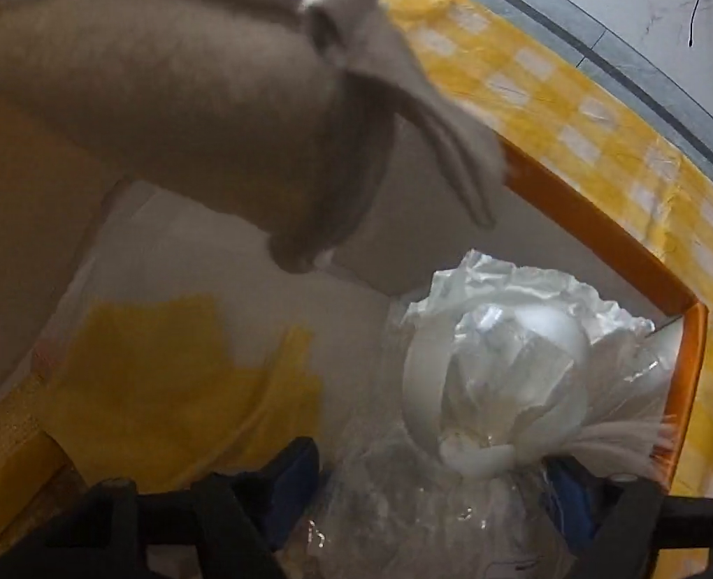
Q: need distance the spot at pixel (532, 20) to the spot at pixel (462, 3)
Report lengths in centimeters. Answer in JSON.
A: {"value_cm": 98.8}
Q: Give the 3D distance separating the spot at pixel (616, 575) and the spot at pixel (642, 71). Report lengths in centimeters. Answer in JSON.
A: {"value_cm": 154.6}
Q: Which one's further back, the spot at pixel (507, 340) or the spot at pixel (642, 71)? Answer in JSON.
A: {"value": "spot at pixel (642, 71)"}
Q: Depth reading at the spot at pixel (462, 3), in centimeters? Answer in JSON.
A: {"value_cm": 38.3}
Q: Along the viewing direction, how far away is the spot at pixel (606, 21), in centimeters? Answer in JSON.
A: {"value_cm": 126.6}
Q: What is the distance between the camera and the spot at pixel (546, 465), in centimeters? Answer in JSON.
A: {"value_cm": 10.3}
